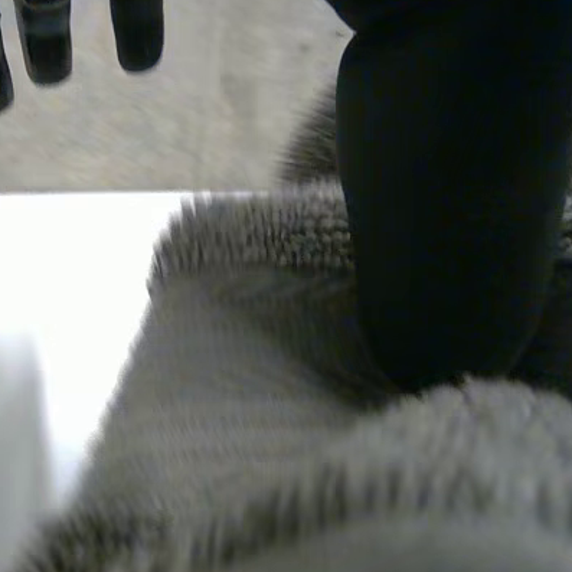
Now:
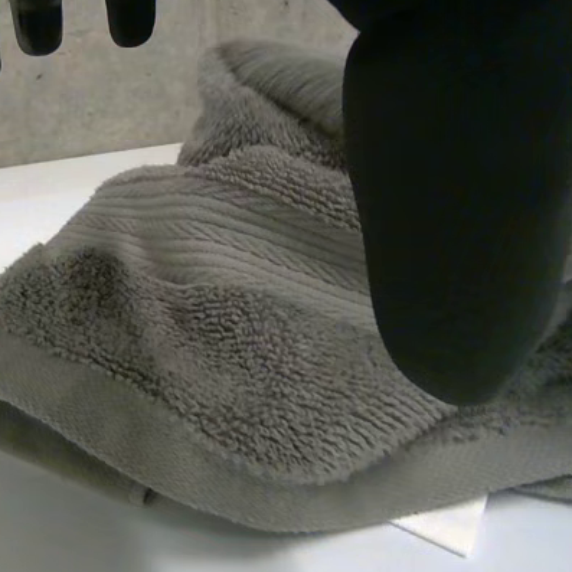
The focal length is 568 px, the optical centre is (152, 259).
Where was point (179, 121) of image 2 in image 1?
[165, 166]
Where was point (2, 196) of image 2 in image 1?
out of view
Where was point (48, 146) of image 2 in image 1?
[2, 175]
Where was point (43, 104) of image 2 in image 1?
[3, 125]
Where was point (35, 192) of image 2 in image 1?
out of view
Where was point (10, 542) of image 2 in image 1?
out of view
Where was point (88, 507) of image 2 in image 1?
out of view
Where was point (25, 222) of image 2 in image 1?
out of view
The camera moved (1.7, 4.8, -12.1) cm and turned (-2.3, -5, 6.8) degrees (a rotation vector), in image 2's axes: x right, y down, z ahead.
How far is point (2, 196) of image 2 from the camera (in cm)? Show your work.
In image 1: out of view, so can't triangulate
Depth by eye: about 57.9 cm
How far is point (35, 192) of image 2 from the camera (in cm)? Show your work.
In image 1: out of view, so can't triangulate
Depth by eye: about 58.1 cm
